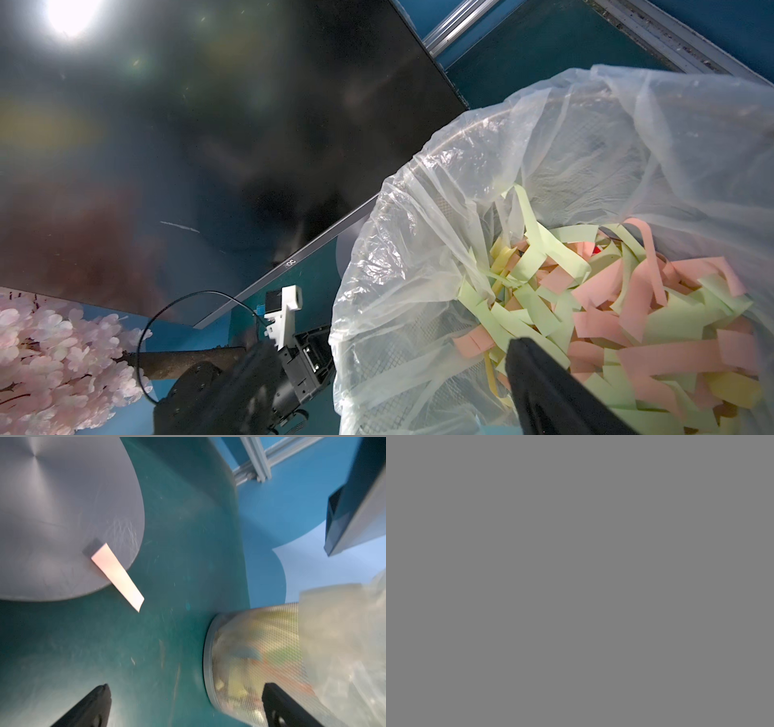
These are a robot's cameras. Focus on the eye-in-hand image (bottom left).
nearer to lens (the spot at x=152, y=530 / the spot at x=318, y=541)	the spot at x=152, y=530
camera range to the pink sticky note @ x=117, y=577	15.6 cm
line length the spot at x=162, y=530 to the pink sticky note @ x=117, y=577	10.3 cm
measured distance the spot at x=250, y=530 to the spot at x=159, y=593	48.6 cm
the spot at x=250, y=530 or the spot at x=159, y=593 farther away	the spot at x=250, y=530
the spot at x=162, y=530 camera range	23.2 cm
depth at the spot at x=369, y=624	15.8 cm
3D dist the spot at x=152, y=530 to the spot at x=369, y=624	25.1 cm
